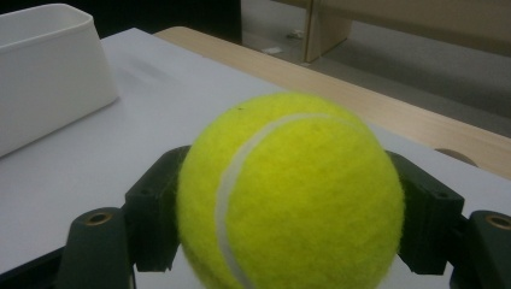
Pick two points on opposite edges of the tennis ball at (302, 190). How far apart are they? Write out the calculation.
Physical size ≈ 6.0 cm
Edges: (177, 190), (401, 190)
Size in the image = 401 − 177 = 224 px
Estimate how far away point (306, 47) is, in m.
1.693
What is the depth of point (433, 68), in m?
1.727
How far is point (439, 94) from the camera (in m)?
1.521
